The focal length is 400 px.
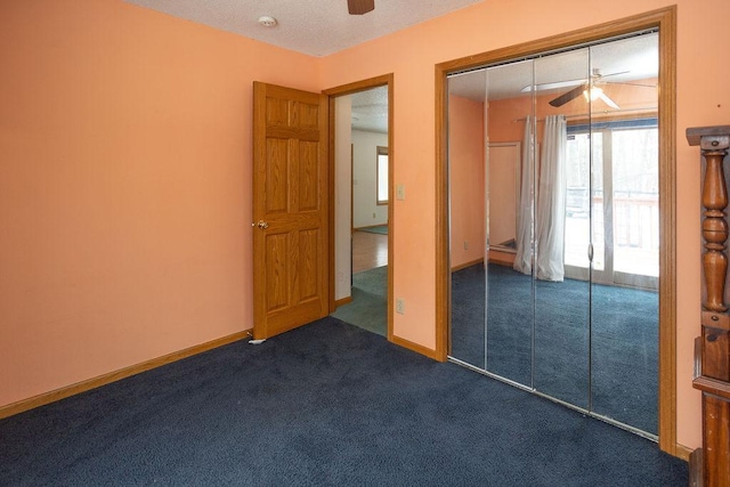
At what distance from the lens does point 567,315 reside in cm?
247

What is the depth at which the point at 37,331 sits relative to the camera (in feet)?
7.82

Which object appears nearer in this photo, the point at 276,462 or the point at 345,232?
the point at 276,462

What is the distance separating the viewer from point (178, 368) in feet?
9.41

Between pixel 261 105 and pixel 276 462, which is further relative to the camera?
pixel 261 105

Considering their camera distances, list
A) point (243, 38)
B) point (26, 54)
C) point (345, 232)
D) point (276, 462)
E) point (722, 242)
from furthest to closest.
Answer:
point (345, 232)
point (243, 38)
point (26, 54)
point (276, 462)
point (722, 242)

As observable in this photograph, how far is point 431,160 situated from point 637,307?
1567mm

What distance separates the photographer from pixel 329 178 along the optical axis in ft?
12.6

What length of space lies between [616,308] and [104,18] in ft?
11.6

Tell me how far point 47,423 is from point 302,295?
1.94 metres

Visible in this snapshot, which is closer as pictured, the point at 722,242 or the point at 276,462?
the point at 722,242

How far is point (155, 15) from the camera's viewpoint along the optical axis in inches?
108

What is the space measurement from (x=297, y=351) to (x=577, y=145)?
7.91 ft

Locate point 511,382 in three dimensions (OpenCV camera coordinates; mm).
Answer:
(966, 917, 2631)

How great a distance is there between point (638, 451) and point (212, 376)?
99.1 inches

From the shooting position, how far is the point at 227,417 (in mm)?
2254

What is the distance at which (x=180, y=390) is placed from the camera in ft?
8.40

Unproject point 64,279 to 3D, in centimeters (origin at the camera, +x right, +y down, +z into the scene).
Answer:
(-186, 23, 247)

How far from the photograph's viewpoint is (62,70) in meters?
2.39

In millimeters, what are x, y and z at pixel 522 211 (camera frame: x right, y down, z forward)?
(1034, -209, 2613)

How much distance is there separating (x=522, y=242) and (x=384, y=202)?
347 inches

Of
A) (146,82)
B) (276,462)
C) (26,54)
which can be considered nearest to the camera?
(276,462)

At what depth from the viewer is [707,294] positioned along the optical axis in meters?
1.52
